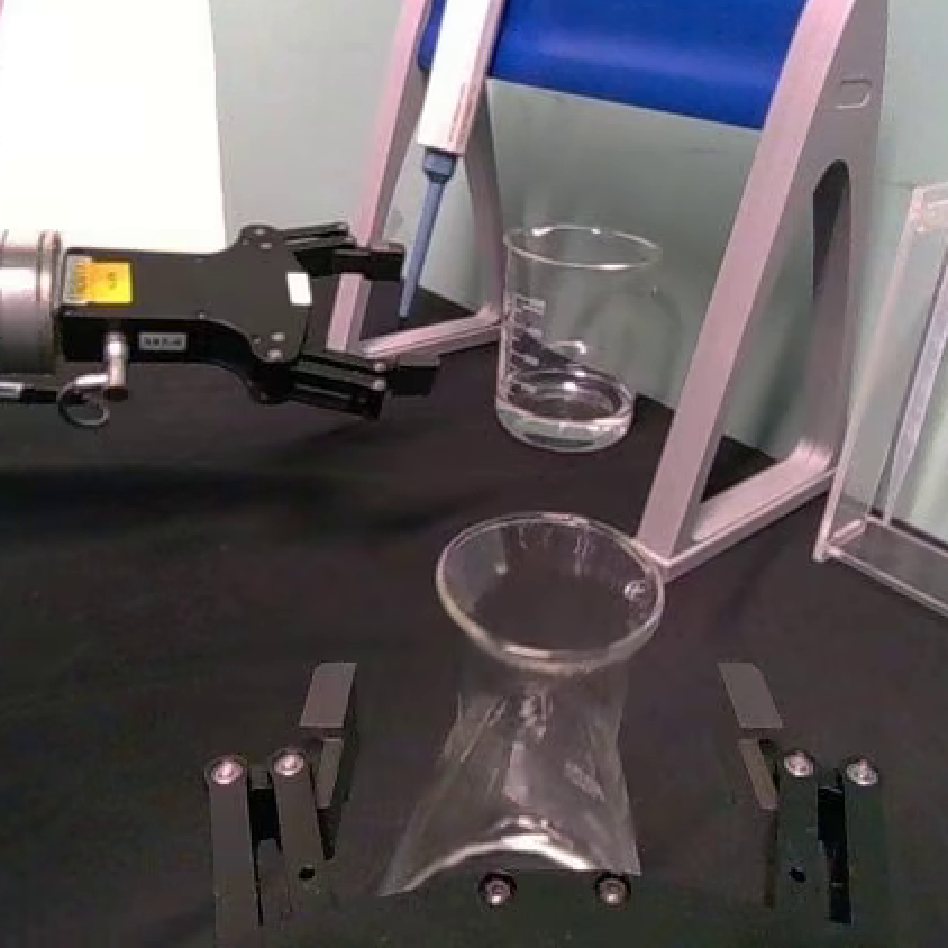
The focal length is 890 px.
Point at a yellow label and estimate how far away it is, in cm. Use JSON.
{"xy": [99, 284], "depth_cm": 34.3}
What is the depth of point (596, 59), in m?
0.446
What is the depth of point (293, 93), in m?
0.876
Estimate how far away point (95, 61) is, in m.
0.924
